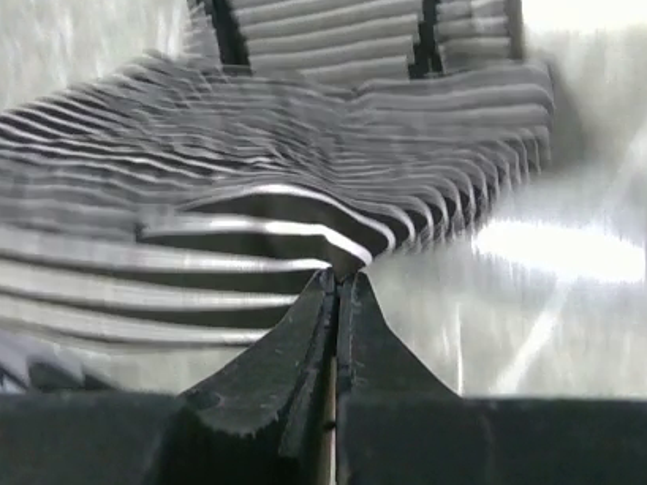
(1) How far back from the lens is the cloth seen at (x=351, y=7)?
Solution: 0.307 m or so.
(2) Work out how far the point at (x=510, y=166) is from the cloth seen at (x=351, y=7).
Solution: They're about 0.118 m apart.
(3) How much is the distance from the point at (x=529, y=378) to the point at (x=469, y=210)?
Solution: It comes to 0.087 m.
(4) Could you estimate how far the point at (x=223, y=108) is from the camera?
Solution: Roughly 0.320 m from the viewpoint.
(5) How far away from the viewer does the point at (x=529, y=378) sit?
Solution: I'd estimate 0.289 m.
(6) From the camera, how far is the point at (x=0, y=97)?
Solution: 0.562 m from the camera.
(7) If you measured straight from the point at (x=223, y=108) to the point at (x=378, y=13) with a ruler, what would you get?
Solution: 0.092 m
